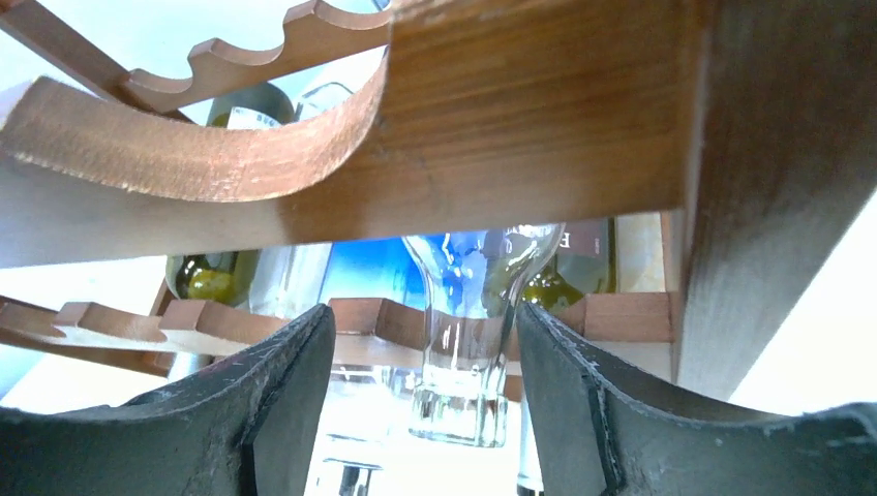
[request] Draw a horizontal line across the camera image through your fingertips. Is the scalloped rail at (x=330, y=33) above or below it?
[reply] above
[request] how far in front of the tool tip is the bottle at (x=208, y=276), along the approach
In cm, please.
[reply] approx. 14.1 centimeters
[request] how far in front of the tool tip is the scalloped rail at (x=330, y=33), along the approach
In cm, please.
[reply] approx. 21.4 centimeters
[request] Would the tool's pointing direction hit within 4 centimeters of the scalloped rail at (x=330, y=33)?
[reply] no
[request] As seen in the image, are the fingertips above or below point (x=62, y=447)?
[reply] above
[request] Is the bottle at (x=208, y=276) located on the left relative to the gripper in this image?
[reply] yes
